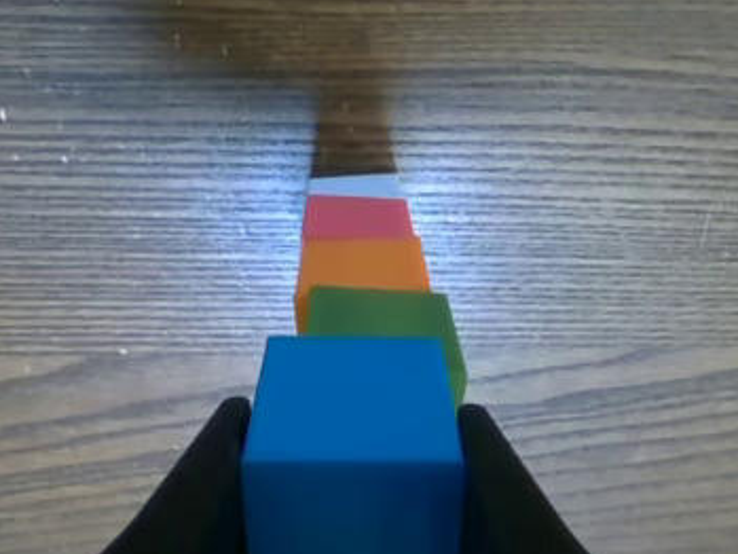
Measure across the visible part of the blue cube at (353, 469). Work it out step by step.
Physical span ≈ 2.5 cm
Edges: (242, 469), (464, 469)
Span in pixels = 464 − 242 = 222 px
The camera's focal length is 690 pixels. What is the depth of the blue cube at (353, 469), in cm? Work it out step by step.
Depth = focal length × physical span / span in pixels = 690 × 2.5 / 222 = 7.8 cm
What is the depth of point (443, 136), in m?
0.198
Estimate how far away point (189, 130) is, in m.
0.197
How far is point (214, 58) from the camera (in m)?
0.189
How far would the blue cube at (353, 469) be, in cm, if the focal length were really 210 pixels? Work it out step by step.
Depth = focal length × physical span / span in pixels = 210 × 2.5 / 222 = 2.4 cm
